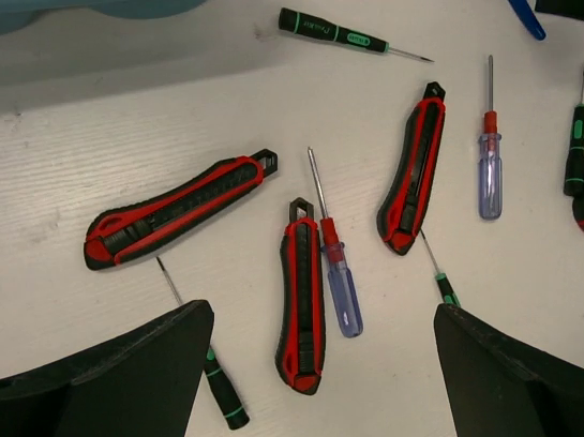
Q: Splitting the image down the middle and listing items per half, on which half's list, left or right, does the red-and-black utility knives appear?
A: left
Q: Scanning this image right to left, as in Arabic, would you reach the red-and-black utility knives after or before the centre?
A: after
